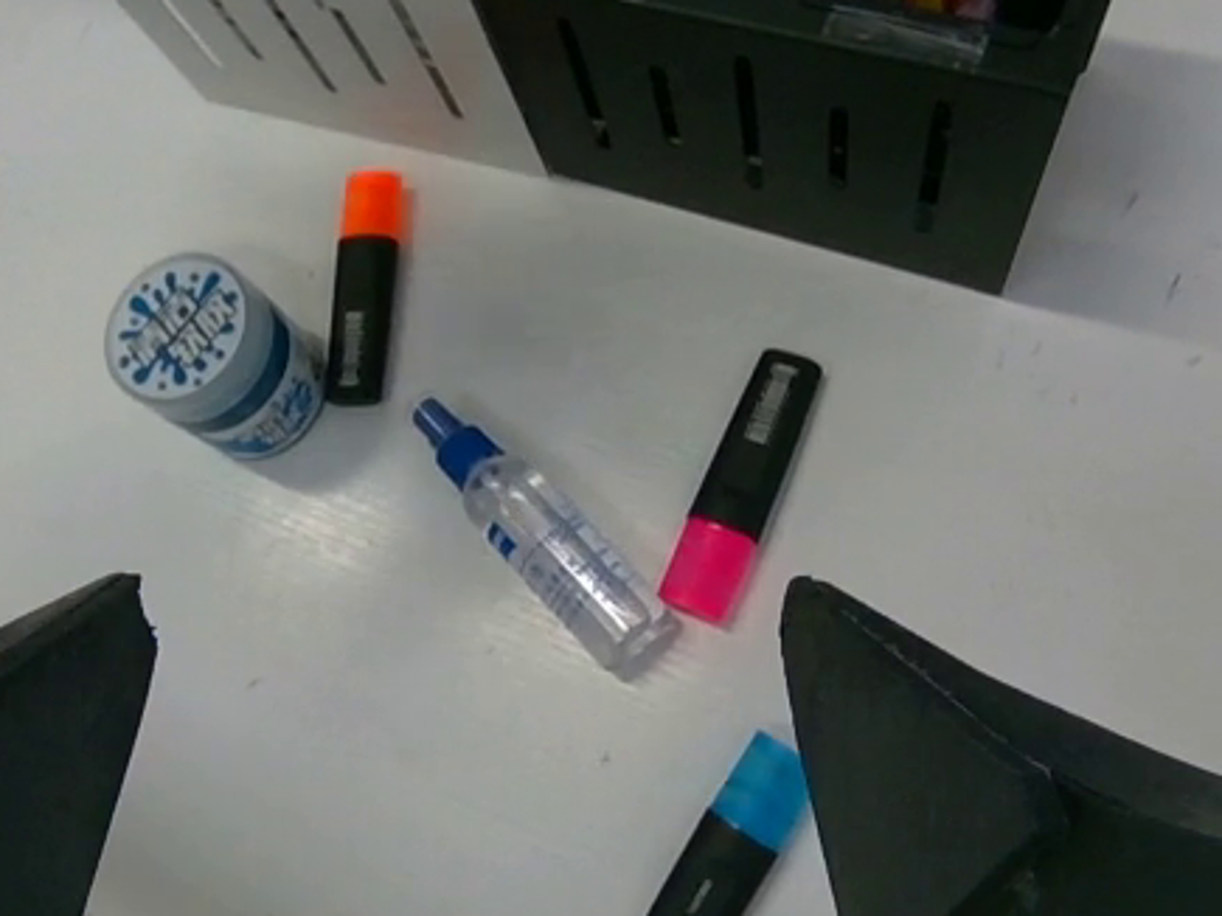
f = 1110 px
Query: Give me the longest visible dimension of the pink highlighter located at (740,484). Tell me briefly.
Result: Around 10.5cm, longest side.
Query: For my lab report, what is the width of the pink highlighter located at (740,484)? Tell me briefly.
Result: Somewhere near 2.6cm.
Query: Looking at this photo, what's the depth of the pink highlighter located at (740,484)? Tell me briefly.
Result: About 39.8cm from the camera.
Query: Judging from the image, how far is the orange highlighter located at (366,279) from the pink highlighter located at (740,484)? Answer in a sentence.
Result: The distance is about 18.1cm.
